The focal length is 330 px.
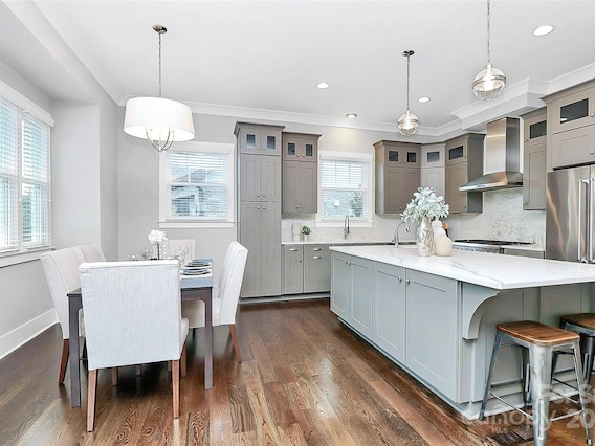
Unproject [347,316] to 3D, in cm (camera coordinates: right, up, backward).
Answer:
(53, -99, -350)

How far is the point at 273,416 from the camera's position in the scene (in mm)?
2061

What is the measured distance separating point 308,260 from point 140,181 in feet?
8.85

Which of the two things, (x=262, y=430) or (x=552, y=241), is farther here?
(x=552, y=241)

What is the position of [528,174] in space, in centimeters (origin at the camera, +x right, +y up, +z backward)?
(300, 63, -421)

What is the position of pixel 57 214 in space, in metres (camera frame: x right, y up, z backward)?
(-2.79, 0.10, -4.01)

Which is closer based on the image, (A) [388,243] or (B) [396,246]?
(B) [396,246]

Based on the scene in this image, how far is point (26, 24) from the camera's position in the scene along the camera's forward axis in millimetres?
2450

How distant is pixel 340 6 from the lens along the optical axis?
262cm

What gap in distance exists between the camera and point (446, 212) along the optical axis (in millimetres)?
2787

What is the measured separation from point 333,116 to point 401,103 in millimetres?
1165

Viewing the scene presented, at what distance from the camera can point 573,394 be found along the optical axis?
7.08 ft

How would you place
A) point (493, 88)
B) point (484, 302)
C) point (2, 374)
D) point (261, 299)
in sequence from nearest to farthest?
point (484, 302)
point (493, 88)
point (2, 374)
point (261, 299)

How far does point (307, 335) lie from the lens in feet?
11.4

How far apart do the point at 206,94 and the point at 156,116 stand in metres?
2.35

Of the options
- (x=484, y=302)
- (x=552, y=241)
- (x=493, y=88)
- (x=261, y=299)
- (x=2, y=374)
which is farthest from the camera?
(x=261, y=299)

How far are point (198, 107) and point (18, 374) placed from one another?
3750 mm

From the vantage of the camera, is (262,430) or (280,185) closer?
(262,430)

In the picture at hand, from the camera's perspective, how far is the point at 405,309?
246cm

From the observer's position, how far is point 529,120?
4243 mm

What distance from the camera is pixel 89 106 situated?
4020 millimetres

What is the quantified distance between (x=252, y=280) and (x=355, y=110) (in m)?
3.04

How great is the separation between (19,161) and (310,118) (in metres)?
3.80
